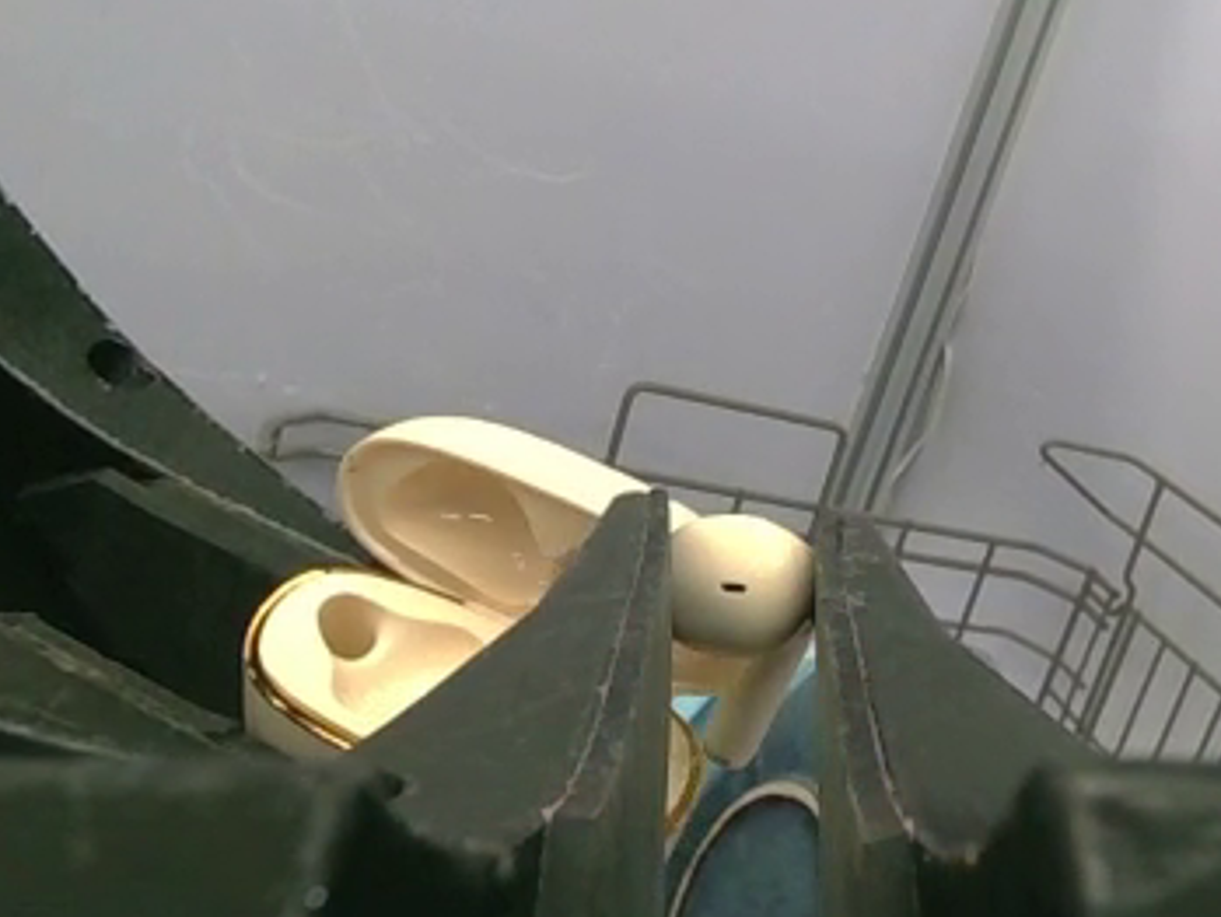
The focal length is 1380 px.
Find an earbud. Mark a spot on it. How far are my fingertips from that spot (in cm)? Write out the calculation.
Where the fingertips would meet: at (742, 552), depth ≈ 14.9 cm
Earbud: at (743, 572), depth ≈ 14.1 cm
Ahead = object depth - fingertip depth = 14.1 - 14.9 = -0.8 cm
Right of the fingertips ≈ 0.0 cm
Down from the fingertips ≈ 0.1 cm
Total distance = sqrt(ahead^2 + right^2 + down^2) = sqrt((-0.8)^2 + 0.0^2 + 0.1^2) = 0.8 cm
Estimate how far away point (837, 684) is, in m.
0.095
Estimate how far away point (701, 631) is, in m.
0.141
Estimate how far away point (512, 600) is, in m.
0.164
